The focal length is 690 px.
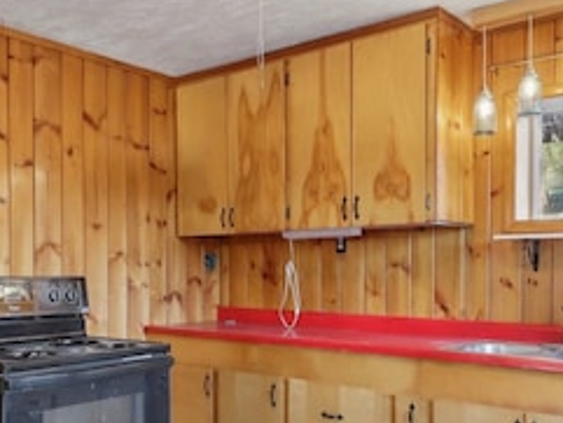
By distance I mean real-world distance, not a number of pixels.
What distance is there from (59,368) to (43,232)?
1.32 m

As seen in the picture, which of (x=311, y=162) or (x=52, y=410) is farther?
(x=311, y=162)

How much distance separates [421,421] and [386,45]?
1741 mm

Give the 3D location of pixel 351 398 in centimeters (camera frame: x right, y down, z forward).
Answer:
(32, 85, 304)

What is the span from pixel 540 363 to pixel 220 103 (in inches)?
92.2

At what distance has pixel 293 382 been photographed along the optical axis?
3254 millimetres

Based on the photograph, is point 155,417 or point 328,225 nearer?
point 155,417

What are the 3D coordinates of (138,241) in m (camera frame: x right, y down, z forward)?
(-0.84, 0.19, 4.04)

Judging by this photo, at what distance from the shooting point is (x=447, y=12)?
3.24 m

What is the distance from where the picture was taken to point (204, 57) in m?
3.94

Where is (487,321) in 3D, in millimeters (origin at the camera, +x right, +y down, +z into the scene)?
(976, 531, 3230)

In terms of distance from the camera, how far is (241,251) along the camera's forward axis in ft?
14.1

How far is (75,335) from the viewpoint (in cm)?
316

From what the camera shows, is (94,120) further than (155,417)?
Yes

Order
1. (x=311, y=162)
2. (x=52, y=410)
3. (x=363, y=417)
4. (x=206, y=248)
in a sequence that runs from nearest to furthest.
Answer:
(x=52, y=410), (x=363, y=417), (x=311, y=162), (x=206, y=248)

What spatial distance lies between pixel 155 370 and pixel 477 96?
1.91 metres

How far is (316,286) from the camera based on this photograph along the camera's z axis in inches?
154

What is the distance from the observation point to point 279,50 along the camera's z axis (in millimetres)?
3780

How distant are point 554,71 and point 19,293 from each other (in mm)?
2584

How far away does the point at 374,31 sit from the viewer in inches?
133

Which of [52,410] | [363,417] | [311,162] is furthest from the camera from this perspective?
[311,162]

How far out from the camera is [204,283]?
4.38 metres

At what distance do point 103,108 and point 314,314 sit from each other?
1657 mm
